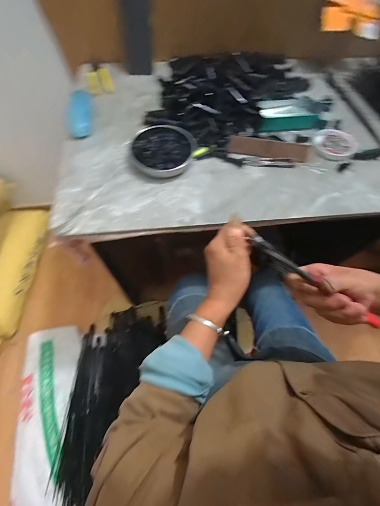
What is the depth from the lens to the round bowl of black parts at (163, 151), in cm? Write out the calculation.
Edge pixels: (129, 146), (197, 146)
True span across the line of sight: about 14.9 cm
Span in the image = 197 - 129 = 68 px
Focal length: about 230 px
Depth = focal length * true span / span in the image = 230 * 14.9 / 68 = 50.4 cm
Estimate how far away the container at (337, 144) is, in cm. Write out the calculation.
Edge pixels: (312, 144), (357, 144)
True span across the line of sight: about 11.2 cm
Span in the image = 357 - 312 = 45 px
Depth = focal length * true span / span in the image = 230 * 11.2 / 45 = 57.2 cm
